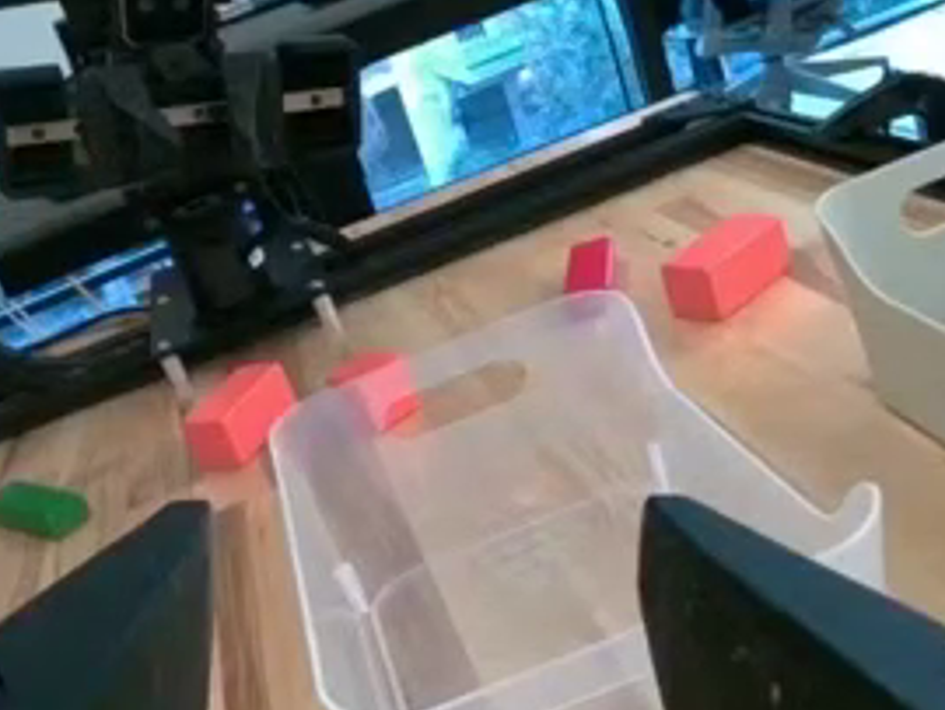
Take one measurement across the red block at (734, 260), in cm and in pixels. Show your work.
Real span ≈ 6.9 cm
Opposite edges: (672, 305), (781, 228)
Apparent span = √((781 - 672)² + (305 - 228)²) = 133 px
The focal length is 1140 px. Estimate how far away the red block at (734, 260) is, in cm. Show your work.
Distance = focal length × real span / apparent span = 1140 × 6.9 / 133 = 59.1 cm
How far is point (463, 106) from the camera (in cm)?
321.9
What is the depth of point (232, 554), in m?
0.51
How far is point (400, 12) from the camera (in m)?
1.05
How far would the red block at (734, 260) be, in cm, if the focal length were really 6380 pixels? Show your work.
Distance = focal length × real span / apparent span = 6380 × 6.9 / 133 = 331.0 cm
